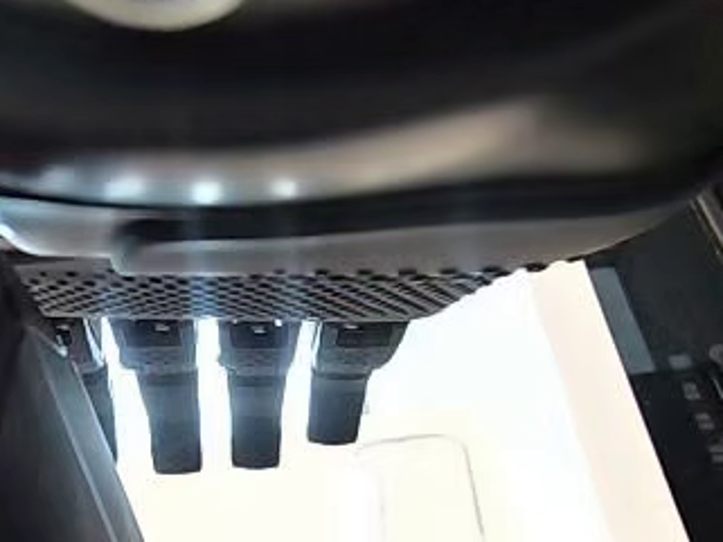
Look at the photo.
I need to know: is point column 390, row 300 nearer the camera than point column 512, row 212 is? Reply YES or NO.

NO

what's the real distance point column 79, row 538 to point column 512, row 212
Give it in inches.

about 2.0 inches

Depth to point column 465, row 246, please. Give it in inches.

about 2.8 inches

